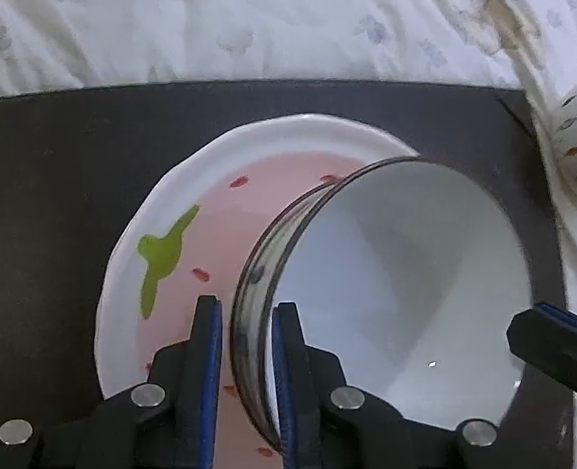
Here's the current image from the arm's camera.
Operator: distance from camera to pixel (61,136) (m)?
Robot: Roughly 0.188 m from the viewpoint.
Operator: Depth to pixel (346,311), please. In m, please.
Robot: It's roughly 0.145 m from the lens.
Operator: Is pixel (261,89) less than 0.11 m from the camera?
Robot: No.
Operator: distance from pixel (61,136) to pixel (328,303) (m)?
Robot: Approximately 0.150 m.
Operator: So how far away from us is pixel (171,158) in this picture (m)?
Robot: 0.208 m from the camera.
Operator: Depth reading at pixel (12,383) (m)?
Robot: 0.168 m or so.
